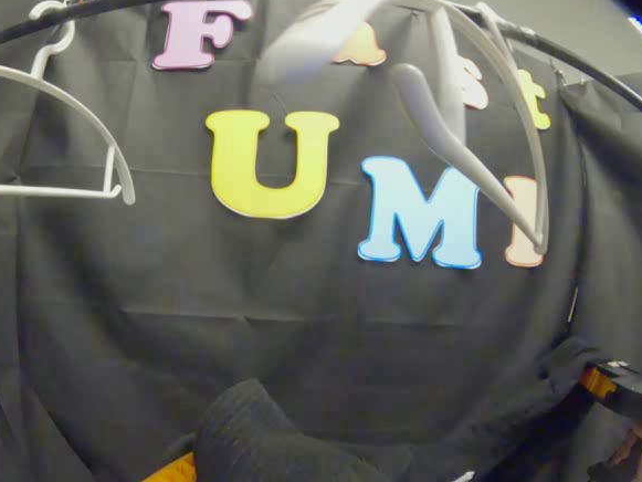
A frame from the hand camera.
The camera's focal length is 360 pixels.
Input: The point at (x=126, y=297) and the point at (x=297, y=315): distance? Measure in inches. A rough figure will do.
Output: About 16 in.
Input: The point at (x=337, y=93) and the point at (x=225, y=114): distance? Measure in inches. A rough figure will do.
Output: About 12 in.
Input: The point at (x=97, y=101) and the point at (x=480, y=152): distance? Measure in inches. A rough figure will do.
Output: About 40 in.
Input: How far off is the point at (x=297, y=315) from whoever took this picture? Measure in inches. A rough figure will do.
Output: About 31 in.
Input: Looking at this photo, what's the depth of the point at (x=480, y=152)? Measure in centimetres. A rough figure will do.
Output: About 88 cm.
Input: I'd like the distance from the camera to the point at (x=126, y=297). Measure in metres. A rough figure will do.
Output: About 0.69 m.
